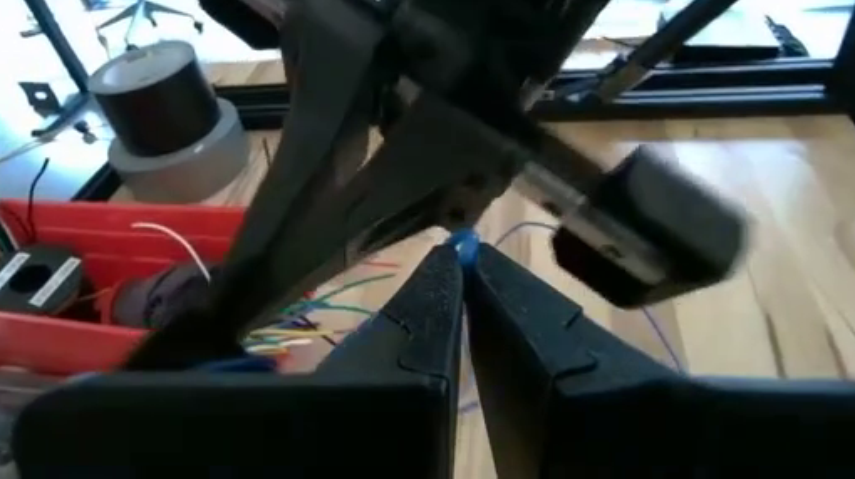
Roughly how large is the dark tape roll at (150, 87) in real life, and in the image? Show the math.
True span ≈ 9.8 cm
Edges: (109, 122), (203, 77)
Span in the image = √((203 - 109)² + (122 - 77)²) = 104 px
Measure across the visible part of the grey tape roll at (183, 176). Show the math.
True span ≈ 12.6 cm
Edges: (125, 183), (245, 136)
Span in the image = √((245 - 125)² + (183 - 136)²) = 129 px
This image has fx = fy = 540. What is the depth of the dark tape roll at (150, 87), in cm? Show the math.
Distance from the camera = focal length · true span / span in the image = 540 · 9.8 / 104 = 50.9 cm
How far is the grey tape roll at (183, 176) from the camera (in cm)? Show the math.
Distance from the camera = focal length · true span / span in the image = 540 · 12.6 / 129 = 52.7 cm
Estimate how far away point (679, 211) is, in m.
0.131
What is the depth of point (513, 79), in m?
0.144
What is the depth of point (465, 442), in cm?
31.8
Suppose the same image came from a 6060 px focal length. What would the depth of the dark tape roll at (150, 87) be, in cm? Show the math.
Distance from the camera = focal length · true span / span in the image = 6060 · 9.8 / 104 = 571.0 cm
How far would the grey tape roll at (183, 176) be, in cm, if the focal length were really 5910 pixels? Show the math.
Distance from the camera = focal length · true span / span in the image = 5910 · 12.6 / 129 = 577.3 cm
